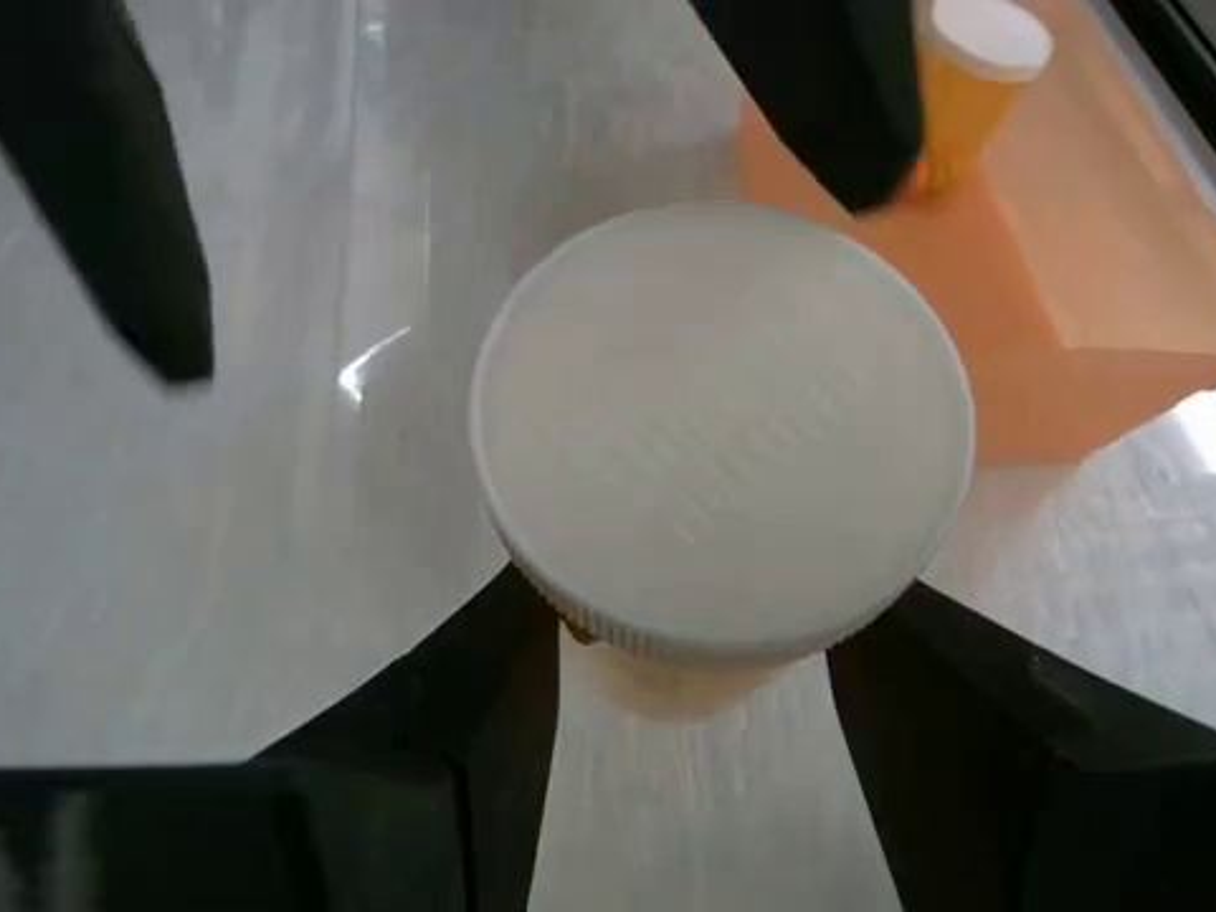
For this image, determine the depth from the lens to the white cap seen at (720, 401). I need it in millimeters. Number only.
64

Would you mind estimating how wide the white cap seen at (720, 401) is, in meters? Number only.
0.039

